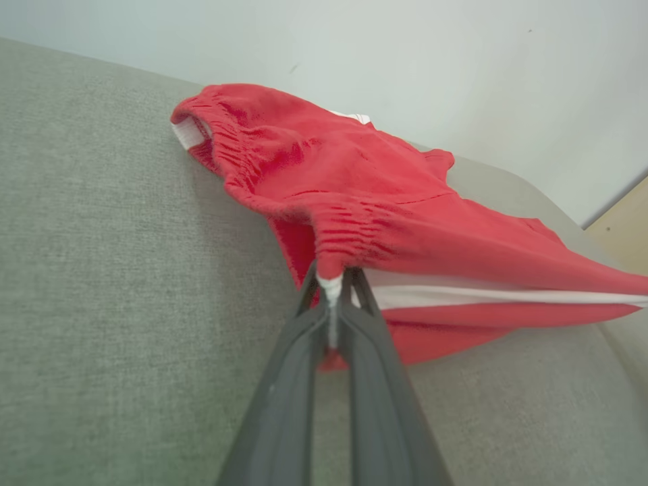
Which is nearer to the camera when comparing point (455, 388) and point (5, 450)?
point (5, 450)

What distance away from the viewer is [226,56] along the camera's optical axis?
0.432 meters

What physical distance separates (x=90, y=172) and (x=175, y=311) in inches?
3.50

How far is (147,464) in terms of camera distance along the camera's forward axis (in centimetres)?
10.0

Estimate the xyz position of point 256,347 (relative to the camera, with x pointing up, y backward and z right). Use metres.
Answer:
(-0.043, -0.135, -0.027)

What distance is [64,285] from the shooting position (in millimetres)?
121

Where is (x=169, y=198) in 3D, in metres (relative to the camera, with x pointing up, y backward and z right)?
(0.023, -0.168, -0.079)

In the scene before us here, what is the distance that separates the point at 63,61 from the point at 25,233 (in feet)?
0.580

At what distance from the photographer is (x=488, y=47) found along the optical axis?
54.2cm

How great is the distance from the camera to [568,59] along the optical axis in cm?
61.3

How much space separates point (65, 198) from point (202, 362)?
98 mm

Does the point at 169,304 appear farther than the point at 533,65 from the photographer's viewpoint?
No

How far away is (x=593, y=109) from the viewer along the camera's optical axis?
0.739 meters

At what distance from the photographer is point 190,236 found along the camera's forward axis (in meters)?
0.157

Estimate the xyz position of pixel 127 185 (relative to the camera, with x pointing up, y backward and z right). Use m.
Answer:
(0.028, -0.163, -0.098)

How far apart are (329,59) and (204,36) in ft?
0.574

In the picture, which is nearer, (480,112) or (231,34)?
(231,34)

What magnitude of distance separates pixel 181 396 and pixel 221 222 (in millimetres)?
86

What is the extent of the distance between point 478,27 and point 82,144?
591 millimetres

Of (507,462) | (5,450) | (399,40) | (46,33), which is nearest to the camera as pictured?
(5,450)

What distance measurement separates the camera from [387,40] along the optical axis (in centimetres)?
48.3

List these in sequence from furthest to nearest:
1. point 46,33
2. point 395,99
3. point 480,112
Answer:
point 480,112, point 395,99, point 46,33

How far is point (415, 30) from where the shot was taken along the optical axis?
0.485 meters
